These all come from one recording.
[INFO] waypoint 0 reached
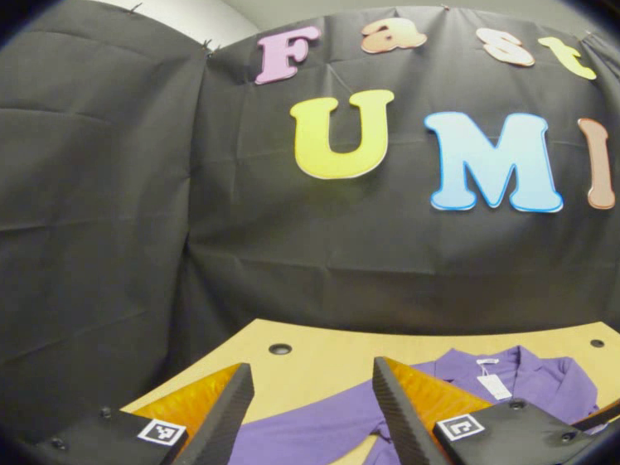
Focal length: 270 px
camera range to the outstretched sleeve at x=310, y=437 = 288 mm
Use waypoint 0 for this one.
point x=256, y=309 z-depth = 929 mm
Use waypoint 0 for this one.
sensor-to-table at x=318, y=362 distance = 535 mm
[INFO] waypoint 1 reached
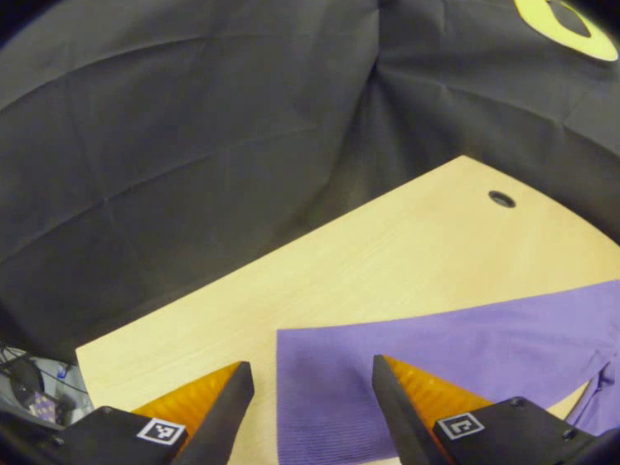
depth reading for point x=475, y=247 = 298 mm
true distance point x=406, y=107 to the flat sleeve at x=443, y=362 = 898 mm
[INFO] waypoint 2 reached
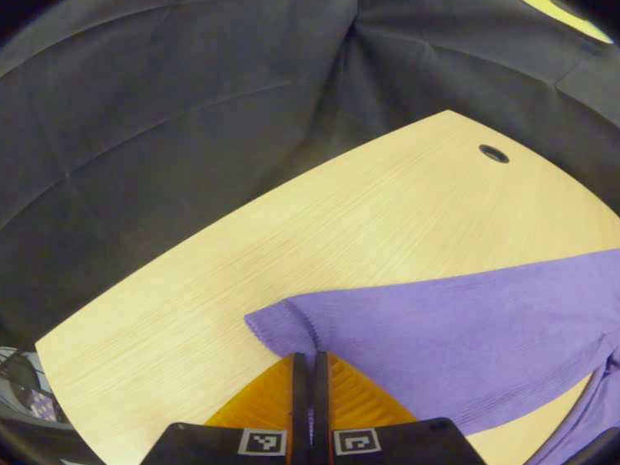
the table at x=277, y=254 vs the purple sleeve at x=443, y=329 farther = the table
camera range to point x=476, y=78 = 469 mm
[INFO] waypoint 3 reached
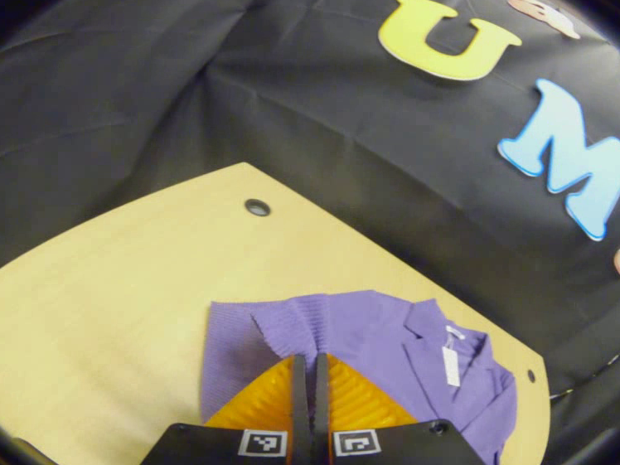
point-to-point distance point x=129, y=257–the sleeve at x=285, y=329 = 295 mm
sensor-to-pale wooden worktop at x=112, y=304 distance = 249 mm
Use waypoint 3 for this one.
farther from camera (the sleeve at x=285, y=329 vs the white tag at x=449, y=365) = the white tag
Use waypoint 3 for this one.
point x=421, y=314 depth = 473 mm
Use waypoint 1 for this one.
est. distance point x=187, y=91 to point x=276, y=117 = 271 mm
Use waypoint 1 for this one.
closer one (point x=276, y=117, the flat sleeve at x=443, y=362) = the flat sleeve at x=443, y=362
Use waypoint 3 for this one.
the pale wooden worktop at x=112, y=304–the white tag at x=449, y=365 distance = 560 mm
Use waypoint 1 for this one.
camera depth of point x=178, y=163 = 586 mm
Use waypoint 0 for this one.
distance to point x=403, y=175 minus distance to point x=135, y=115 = -176 mm
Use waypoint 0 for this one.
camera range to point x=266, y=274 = 912 mm
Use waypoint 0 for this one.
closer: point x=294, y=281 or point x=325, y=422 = point x=325, y=422
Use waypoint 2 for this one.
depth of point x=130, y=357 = 134 mm
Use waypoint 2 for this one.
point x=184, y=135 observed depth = 564 mm
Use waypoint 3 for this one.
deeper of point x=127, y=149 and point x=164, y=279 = point x=127, y=149
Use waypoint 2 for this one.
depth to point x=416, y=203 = 261 mm
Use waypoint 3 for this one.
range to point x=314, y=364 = 128 mm
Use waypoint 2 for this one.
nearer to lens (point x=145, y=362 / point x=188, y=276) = point x=145, y=362
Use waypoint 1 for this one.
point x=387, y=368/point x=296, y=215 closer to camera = point x=387, y=368
